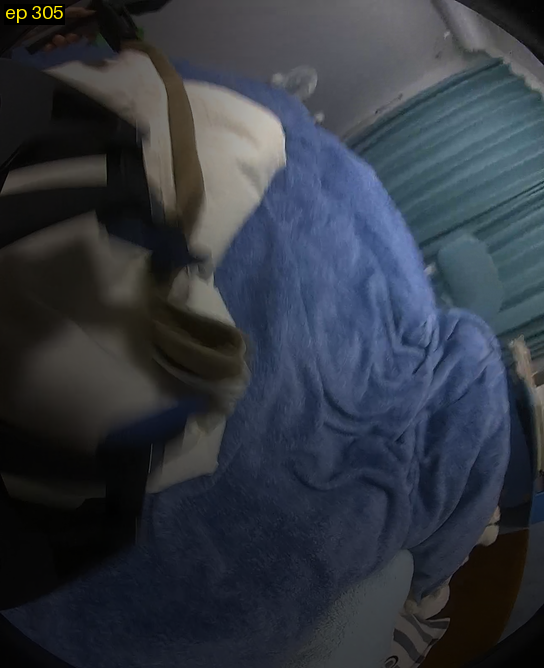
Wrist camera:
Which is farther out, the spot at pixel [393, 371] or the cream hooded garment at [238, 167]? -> the spot at pixel [393, 371]
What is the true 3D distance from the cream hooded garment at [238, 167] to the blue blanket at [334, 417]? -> 31.3 cm
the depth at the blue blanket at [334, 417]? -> 31.2 cm
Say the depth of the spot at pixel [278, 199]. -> 36.6 cm
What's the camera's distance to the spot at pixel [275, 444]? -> 24.5 cm
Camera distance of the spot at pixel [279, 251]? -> 30.1 cm
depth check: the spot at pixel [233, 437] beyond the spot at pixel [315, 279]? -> no
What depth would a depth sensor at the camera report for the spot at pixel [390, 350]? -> 40.6 cm
